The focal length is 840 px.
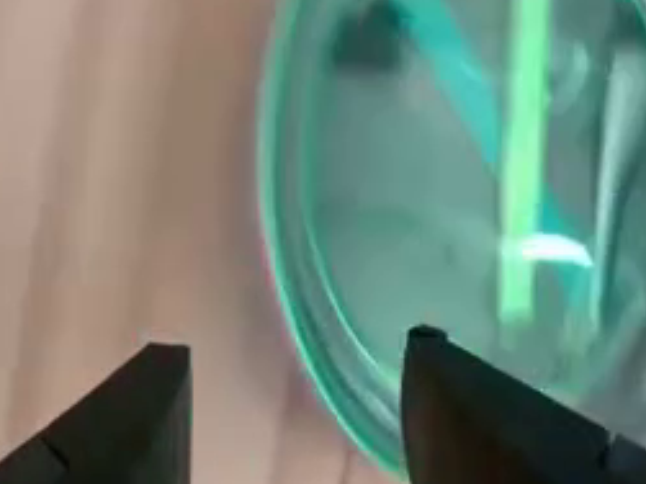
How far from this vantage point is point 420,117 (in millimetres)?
194

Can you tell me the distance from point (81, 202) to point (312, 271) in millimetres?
52

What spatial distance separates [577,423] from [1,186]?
4.15 inches

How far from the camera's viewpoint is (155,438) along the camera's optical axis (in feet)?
0.244

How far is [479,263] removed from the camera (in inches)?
8.13

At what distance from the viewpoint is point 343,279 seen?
184 mm

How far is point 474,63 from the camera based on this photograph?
0.662ft

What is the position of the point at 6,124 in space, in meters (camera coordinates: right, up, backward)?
(-0.057, 0.021, -0.144)

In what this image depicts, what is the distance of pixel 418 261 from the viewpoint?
196mm

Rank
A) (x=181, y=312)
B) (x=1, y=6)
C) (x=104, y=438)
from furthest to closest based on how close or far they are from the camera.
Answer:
(x=181, y=312)
(x=1, y=6)
(x=104, y=438)

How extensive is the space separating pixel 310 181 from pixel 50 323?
61 millimetres

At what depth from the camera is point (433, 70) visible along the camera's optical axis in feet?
0.639

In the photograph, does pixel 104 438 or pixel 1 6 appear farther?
pixel 1 6

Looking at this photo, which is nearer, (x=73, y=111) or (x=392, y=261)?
(x=73, y=111)

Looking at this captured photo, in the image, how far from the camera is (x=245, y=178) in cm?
17.5

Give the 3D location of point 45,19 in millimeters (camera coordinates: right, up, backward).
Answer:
(-51, 41, -147)

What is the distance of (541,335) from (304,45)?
97 mm

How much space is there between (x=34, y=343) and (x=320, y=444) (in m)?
0.073

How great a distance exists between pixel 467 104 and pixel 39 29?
101mm

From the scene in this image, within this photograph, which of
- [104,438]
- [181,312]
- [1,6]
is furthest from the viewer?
[181,312]

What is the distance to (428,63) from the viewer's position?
194 millimetres

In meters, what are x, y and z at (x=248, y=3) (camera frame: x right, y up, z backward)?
(-0.016, 0.050, -0.173)
